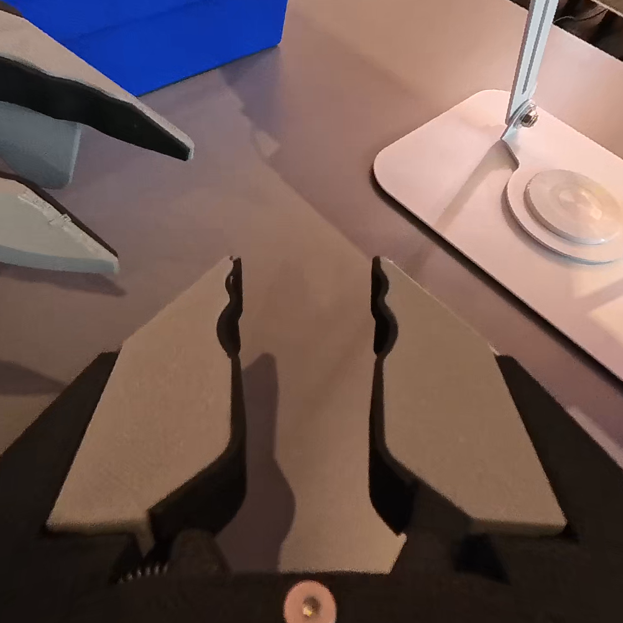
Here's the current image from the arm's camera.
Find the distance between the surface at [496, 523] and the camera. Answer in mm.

63 millimeters

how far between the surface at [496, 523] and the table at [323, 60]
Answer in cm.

37.0 centimeters

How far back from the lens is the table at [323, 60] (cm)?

35.2 centimeters

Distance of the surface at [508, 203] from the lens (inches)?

11.1 inches

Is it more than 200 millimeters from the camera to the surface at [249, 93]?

yes

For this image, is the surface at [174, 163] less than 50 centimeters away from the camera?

yes

